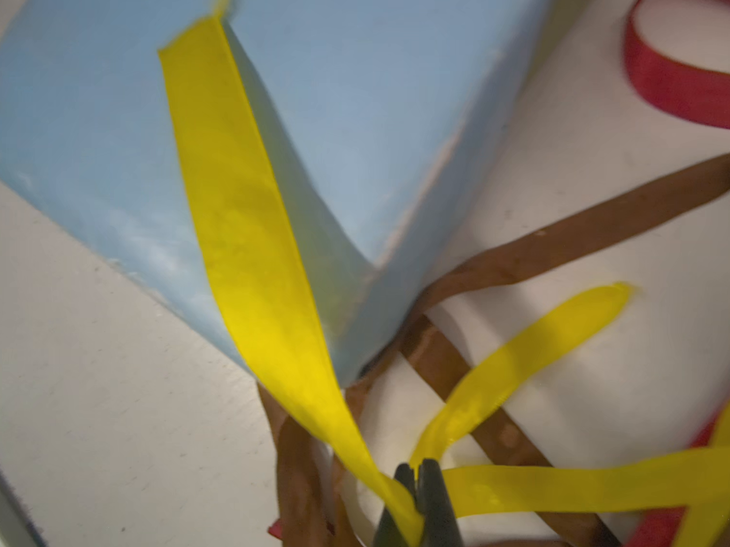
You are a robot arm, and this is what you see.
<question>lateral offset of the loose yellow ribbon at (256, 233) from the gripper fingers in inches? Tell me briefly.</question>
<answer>1.3 inches left or so.</answer>
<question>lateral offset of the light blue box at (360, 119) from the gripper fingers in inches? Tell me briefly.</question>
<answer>0.3 inches left or so.</answer>
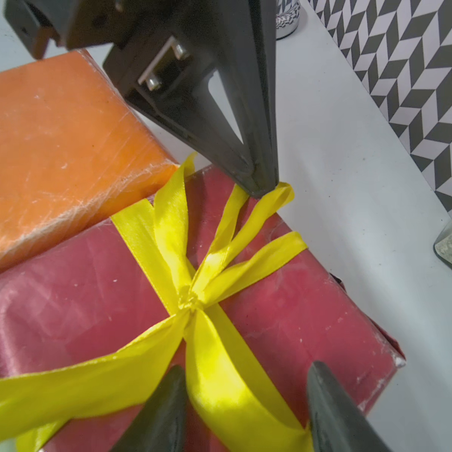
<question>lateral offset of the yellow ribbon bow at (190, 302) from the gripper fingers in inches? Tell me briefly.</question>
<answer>0.5 inches left or so.</answer>
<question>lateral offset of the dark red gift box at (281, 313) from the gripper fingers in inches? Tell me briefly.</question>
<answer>1.0 inches right or so.</answer>
